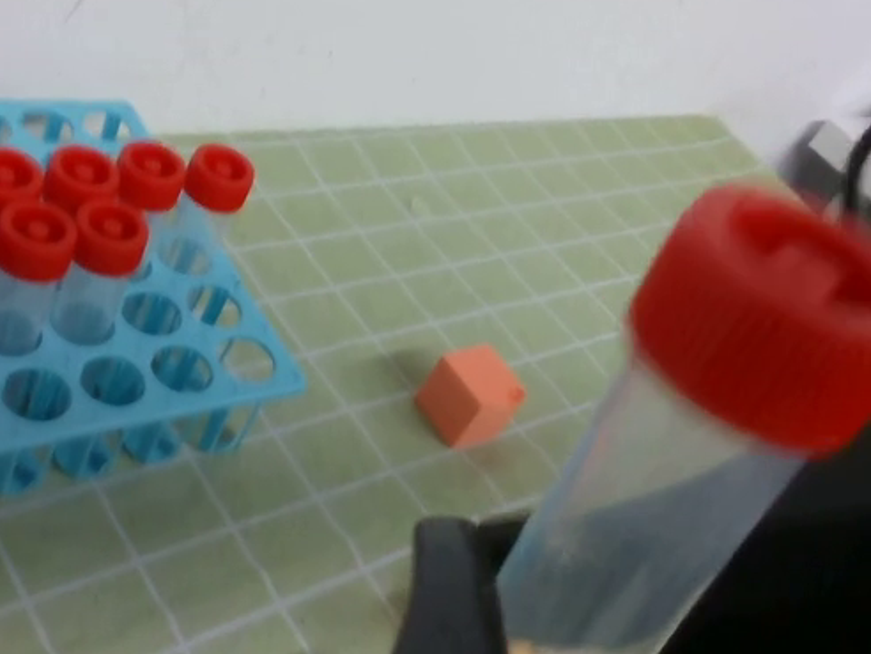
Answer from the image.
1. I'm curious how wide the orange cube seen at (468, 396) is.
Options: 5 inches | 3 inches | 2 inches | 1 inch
2 inches
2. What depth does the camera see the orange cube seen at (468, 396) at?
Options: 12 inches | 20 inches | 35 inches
20 inches
